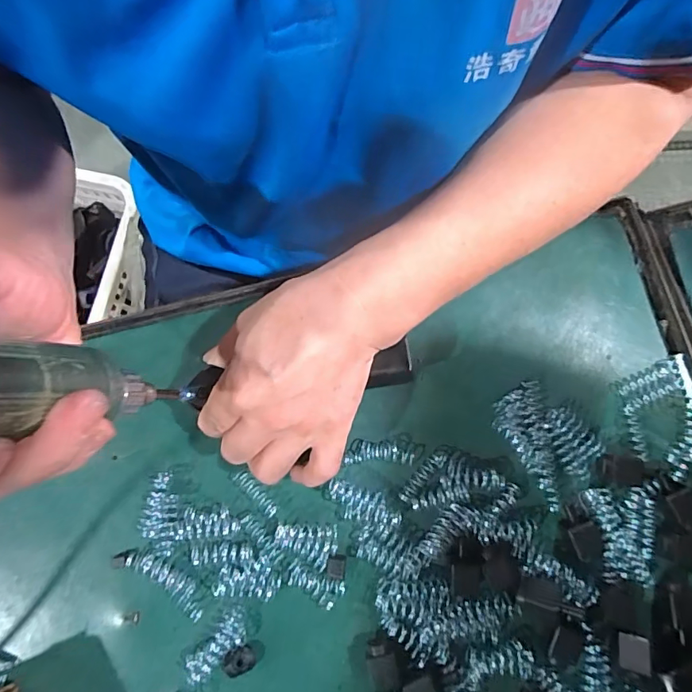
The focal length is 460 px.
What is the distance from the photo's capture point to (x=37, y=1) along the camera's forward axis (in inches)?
7.66

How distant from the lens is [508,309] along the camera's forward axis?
34.4 centimetres

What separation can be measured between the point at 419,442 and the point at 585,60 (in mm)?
251

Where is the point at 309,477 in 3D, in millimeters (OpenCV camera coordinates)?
(-23, 82, 294)

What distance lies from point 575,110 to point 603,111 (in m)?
0.015

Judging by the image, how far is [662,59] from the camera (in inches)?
8.74

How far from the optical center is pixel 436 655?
302 millimetres

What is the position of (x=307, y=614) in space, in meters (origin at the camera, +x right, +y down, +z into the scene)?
(-0.026, 0.180, 0.318)

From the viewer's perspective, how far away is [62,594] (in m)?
0.319

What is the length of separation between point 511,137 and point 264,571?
30.7 centimetres

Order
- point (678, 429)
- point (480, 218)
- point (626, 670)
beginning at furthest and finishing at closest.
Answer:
1. point (678, 429)
2. point (626, 670)
3. point (480, 218)

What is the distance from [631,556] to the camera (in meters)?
0.309

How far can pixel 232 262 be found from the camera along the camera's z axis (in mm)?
431

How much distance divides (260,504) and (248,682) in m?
0.110

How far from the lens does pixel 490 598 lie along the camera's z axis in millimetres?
304

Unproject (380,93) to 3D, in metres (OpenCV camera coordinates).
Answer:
(0.017, -0.126, 0.227)

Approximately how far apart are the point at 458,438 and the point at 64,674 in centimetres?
30.3

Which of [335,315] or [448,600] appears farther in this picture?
[448,600]

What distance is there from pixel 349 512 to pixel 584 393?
188 mm

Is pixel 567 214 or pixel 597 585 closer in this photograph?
pixel 567 214

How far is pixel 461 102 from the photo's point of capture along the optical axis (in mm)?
225

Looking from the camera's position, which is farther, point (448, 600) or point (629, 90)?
point (448, 600)

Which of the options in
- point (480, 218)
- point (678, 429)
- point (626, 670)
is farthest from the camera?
point (678, 429)
